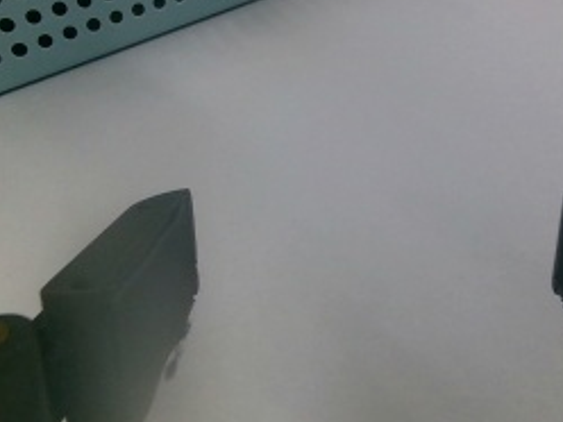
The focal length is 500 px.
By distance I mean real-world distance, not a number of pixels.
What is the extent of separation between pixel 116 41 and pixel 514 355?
0.976 ft

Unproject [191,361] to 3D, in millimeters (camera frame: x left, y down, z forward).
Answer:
(31, 53, 181)

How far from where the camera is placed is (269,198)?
230mm

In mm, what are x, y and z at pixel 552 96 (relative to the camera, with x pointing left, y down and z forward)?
(-150, -63, 255)

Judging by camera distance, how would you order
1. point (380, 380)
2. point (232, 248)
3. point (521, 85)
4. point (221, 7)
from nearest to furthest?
point (380, 380)
point (232, 248)
point (521, 85)
point (221, 7)

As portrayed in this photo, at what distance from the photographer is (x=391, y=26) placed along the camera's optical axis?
326 millimetres

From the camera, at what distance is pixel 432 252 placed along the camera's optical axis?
0.647 ft

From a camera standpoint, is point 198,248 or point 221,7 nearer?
point 198,248

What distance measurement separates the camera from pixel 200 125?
27.3 cm

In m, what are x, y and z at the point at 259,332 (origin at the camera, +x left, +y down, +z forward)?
(0.007, 0.044, 0.184)

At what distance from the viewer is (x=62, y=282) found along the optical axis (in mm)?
70

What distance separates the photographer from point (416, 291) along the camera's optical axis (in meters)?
0.19

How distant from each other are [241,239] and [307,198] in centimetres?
3.6

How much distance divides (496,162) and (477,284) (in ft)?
0.24

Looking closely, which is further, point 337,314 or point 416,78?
point 416,78

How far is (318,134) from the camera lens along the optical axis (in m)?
0.26

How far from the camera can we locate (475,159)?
230mm

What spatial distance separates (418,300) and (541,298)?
4.6 cm

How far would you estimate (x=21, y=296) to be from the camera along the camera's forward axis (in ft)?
0.69

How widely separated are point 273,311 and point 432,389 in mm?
63

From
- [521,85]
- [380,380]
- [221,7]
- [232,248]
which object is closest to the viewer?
[380,380]

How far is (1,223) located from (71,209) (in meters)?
0.03

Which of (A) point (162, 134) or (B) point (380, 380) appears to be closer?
(B) point (380, 380)
